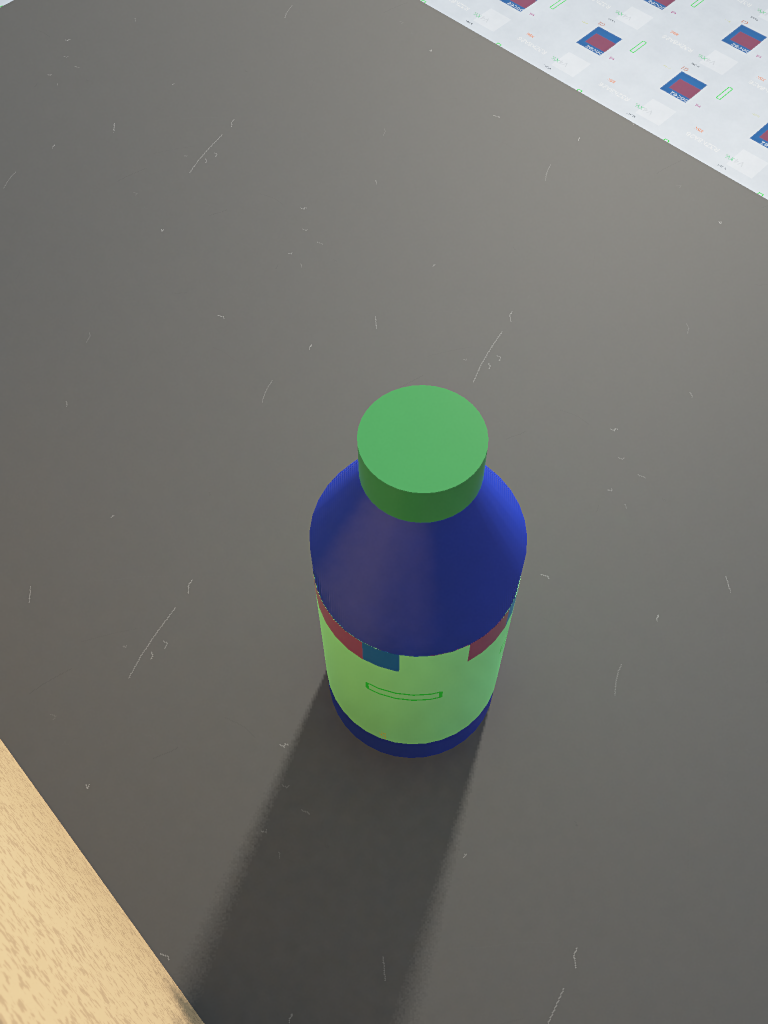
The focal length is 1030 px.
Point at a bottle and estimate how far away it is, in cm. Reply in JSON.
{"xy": [416, 574], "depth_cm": 24.9}
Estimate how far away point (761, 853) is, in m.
0.329
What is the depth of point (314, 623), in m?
0.371
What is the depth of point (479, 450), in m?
0.233
